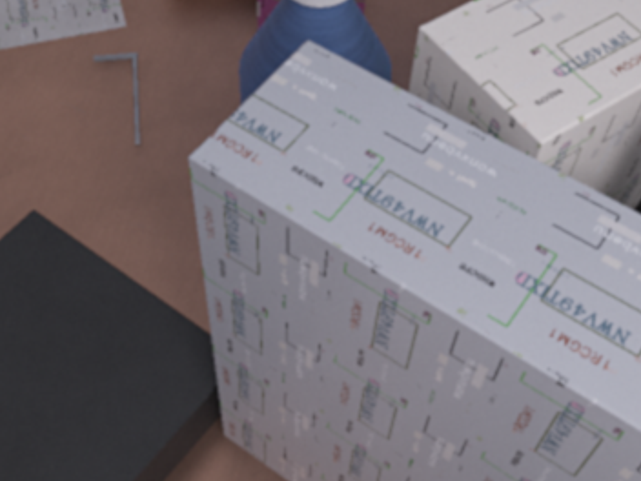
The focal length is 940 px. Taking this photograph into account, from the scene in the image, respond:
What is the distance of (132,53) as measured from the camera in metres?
0.614

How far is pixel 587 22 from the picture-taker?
316 mm

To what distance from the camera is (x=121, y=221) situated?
0.544 m

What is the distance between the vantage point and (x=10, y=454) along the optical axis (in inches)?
16.70

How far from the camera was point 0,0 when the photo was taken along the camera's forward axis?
643mm

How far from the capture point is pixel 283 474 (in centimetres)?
45.7

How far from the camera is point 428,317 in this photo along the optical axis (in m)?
0.267

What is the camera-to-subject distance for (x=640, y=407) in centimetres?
24.5

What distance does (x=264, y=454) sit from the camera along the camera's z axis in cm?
45.3
